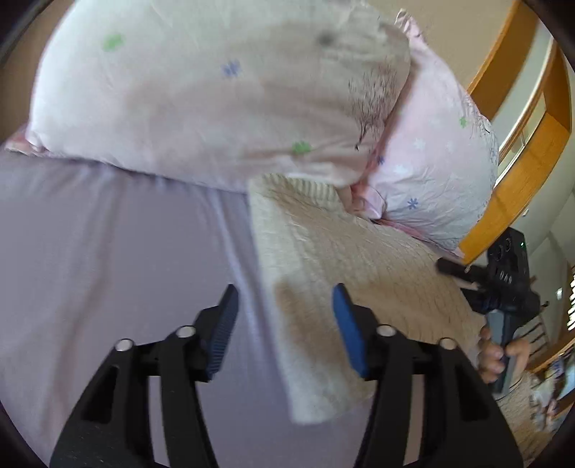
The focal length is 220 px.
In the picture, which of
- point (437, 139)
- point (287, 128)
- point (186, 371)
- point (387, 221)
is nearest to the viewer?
point (186, 371)

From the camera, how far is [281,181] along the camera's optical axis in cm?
23.7

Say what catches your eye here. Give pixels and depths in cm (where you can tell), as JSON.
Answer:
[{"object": "wooden rail", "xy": [521, 162]}, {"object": "lilac bed sheet", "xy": [108, 252], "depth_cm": 13.2}, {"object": "cream cable-knit sweater", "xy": [323, 259]}]

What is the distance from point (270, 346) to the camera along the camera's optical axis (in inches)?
5.91

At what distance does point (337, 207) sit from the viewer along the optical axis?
0.265 metres

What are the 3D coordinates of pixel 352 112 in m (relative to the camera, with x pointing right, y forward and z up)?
(0.082, 0.236, 0.154)

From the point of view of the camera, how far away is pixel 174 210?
0.190m

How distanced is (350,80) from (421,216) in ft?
0.876

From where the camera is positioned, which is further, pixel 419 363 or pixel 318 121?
pixel 318 121

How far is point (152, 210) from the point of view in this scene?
0.177 meters

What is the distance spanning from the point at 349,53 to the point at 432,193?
0.860ft

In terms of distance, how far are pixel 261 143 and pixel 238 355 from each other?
18.9 cm

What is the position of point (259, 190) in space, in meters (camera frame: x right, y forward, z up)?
(-0.028, 0.225, 0.048)

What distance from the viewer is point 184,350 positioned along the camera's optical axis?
65mm

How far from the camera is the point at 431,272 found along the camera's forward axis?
20.0 centimetres

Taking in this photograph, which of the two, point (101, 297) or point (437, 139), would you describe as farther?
point (437, 139)

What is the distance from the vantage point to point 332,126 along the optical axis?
23.5cm
